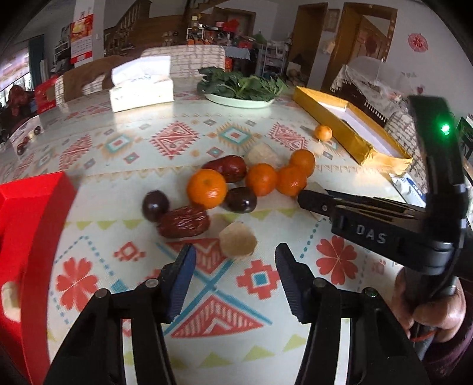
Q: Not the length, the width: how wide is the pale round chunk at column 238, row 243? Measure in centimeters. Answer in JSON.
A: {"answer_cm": 2.8}
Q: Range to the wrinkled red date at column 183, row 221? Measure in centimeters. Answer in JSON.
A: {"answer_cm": 13.3}
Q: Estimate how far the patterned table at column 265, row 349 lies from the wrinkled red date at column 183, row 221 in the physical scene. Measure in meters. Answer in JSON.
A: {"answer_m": 0.115}
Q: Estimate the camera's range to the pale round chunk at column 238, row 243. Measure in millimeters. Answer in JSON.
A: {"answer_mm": 133}
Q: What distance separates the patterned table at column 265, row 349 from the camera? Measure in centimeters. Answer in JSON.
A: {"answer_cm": 9.7}
